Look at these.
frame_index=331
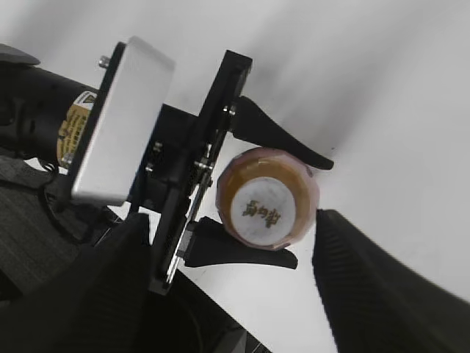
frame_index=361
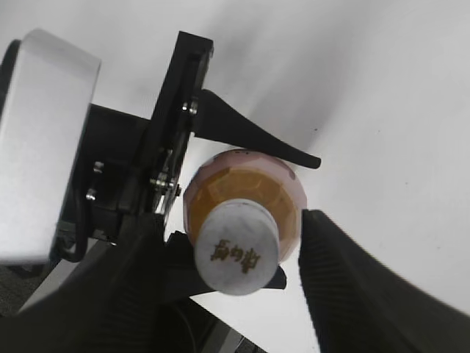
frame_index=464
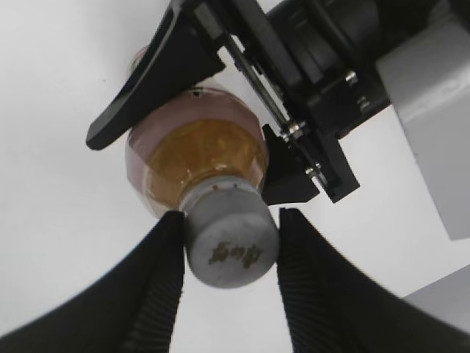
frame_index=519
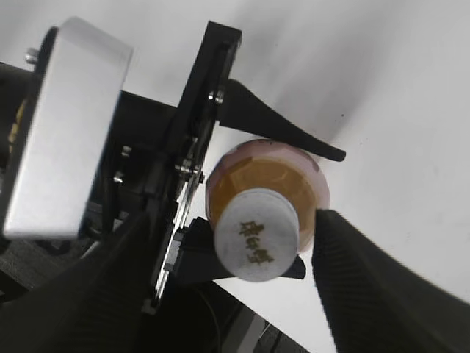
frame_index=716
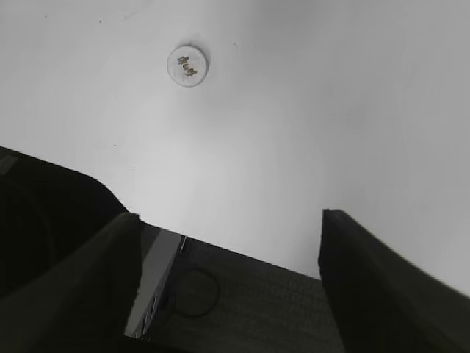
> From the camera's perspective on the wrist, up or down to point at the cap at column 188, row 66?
Up.
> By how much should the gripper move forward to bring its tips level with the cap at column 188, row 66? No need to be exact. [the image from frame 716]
Around 168 mm.
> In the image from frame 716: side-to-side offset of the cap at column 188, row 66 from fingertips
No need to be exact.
29 mm left.
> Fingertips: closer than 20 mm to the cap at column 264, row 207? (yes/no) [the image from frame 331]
No.
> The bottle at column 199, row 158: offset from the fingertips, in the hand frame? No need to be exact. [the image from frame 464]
12 mm left, 20 mm up, 21 mm forward.
